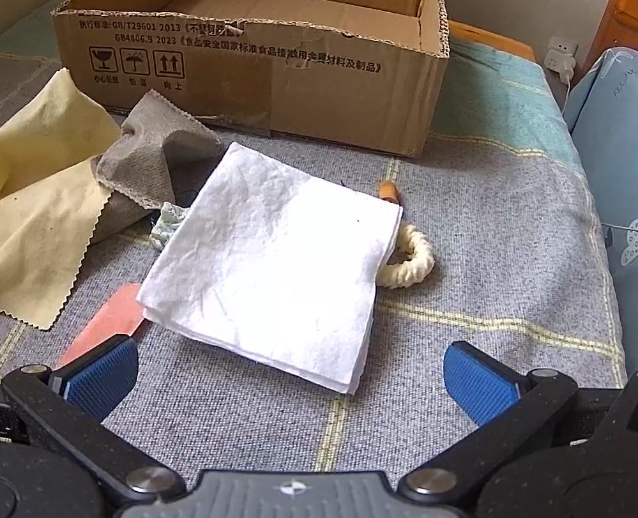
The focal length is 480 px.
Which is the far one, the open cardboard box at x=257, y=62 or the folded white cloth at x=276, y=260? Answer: The open cardboard box is more distant.
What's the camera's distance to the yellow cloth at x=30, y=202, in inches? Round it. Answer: The depth is 9in.
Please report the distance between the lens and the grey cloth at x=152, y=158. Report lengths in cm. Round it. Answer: 23cm.
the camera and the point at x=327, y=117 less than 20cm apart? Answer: No.
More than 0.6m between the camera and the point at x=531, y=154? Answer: No.
